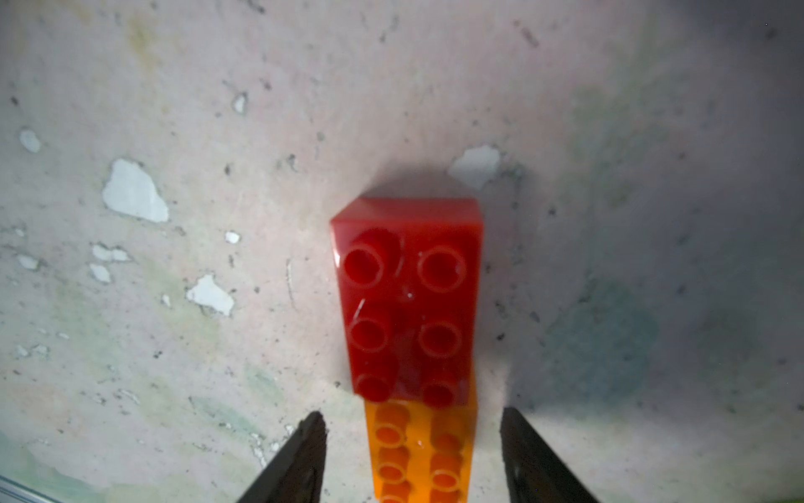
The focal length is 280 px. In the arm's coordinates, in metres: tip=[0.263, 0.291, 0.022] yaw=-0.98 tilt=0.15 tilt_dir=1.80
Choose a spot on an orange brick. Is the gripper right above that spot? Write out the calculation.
Orange brick: pixel (418, 453)
Where the gripper would land: (407, 420)
Offset right in the picture ≈ 0.004 m
Offset up in the picture ≈ 0.000 m
Picture right, in the arm's axes = (cos(yaw), sin(yaw)) = (cos(-0.98), sin(-0.98)) = (0.557, -0.830)
Picture up, in the arm's axes = (-sin(yaw), cos(yaw)) = (0.830, 0.557)
Move = offset right × picture right + offset up × picture up = 0.004 × (0.557, -0.830) + 0.000 × (0.830, 0.557) = (0.002, -0.003) m
Goal = tip + move = (0.263, 0.291) + (0.002, -0.003) = (0.265, 0.288) m
Distance to move = √(0.002² + (-0.003)²) = 0.004 m
Lined up (within 0.02 m)? 0.004 < 0.02, so yes
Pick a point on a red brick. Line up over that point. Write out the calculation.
Red brick: pixel (408, 296)
Where the gripper would land: (407, 420)
Offset right in the picture ≈ 0.001 m
Offset up in the picture ≈ 0.052 m
Picture right, in the arm's axes = (cos(yaw), sin(yaw)) = (cos(-0.98), sin(-0.98)) = (0.557, -0.830)
Picture up, in the arm's axes = (-sin(yaw), cos(yaw)) = (0.830, 0.557)
Move = offset right × picture right + offset up × picture up = 0.001 × (0.557, -0.830) + 0.052 × (0.830, 0.557) = (0.044, 0.028) m
Goal = tip + move = (0.263, 0.291) + (0.044, 0.028) = (0.307, 0.319) m
Distance to move = √(0.044² + 0.028²) = 0.052 m
Lined up before moving (within 0.02 m)? 0.052 ≥ 0.02, so no
